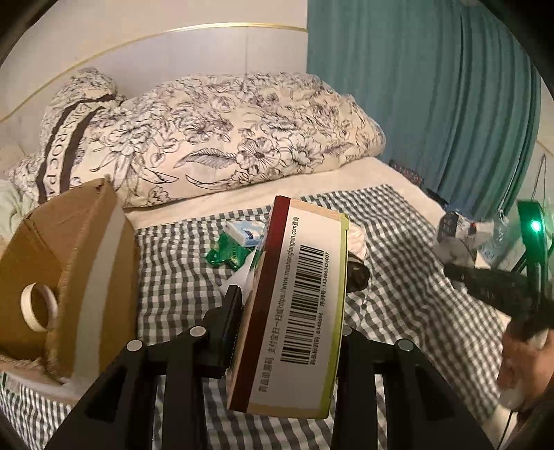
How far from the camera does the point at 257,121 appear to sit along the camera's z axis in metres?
0.473

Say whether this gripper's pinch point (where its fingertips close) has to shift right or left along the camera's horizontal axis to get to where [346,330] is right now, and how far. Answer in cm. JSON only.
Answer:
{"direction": "right", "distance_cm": 3.2}

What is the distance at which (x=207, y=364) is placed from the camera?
0.064m

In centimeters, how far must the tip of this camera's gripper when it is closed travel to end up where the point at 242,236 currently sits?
18.8

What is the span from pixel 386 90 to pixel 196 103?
1.388 metres

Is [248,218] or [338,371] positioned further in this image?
[248,218]

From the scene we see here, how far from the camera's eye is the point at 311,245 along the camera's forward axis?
0.091 metres

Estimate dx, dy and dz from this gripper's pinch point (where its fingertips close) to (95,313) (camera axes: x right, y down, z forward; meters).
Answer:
(-0.156, 0.033, 0.005)

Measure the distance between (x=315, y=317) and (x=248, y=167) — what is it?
422mm

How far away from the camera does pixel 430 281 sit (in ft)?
0.937

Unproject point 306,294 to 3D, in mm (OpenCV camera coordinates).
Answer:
(14, 21, 79)

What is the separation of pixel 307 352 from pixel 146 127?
0.508 m

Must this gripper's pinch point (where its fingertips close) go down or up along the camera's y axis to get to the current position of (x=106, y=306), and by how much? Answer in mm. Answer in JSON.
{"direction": "down", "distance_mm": 34}

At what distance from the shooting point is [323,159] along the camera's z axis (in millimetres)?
525

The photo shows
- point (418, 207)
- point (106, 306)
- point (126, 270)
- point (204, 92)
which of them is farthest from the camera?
point (204, 92)

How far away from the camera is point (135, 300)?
24.7 centimetres

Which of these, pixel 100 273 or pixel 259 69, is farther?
pixel 259 69

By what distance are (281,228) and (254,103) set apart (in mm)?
634

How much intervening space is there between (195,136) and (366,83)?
4.266 feet

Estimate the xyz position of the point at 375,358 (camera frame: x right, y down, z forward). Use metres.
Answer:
(0.040, 0.045, 0.064)

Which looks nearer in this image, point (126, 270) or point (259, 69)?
point (126, 270)

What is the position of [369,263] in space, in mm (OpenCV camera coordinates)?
(163, 42, 318)

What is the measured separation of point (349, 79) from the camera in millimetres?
1008

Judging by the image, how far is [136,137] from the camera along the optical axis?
0.361 meters

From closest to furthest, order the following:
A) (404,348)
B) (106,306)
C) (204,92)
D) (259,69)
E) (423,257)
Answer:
(404,348)
(106,306)
(423,257)
(204,92)
(259,69)

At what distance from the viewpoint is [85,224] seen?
16.2 cm

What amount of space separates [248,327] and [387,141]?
72.58 inches
